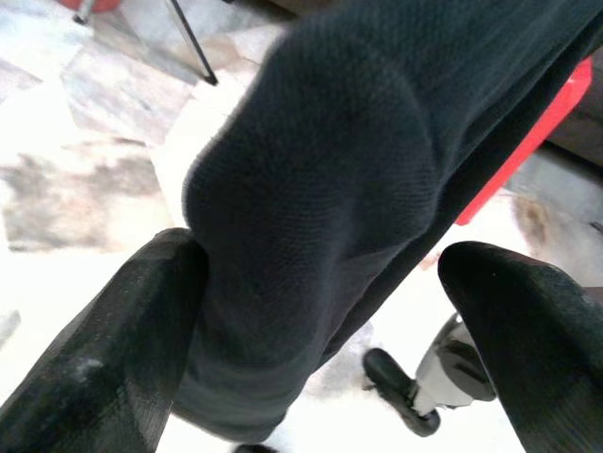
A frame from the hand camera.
<question>In this picture, how far from the camera is the black cloth near (358, 188) (centimeters)? Just the number.</question>
<answer>6.3</answer>
<question>So how far is the spot at pixel (498, 317) from the black cloth near (358, 188) (centimeters)? Just the number.</question>
<answer>4.3</answer>
<question>What's the distance from my viewpoint to the spot at pixel (273, 360) (centimeters)? Just the number.</question>
<answer>8.9</answer>
<question>Could you estimate how far the spot at pixel (389, 365) is from the camera (centimeters)? Just the number.</question>
<answer>77.4</answer>
<question>What's the depth to the spot at pixel (562, 251) (centimeters)? Just the number.</question>
<answer>108.9</answer>
<question>Is the spot at pixel (498, 317) nearer the camera than the spot at pixel (515, 231), or is it the reverse?</question>
<answer>spot at pixel (498, 317)</answer>
<question>For this photo, is the spot at pixel (284, 406) or the spot at pixel (240, 263) closer to the camera?</question>
<answer>spot at pixel (240, 263)</answer>
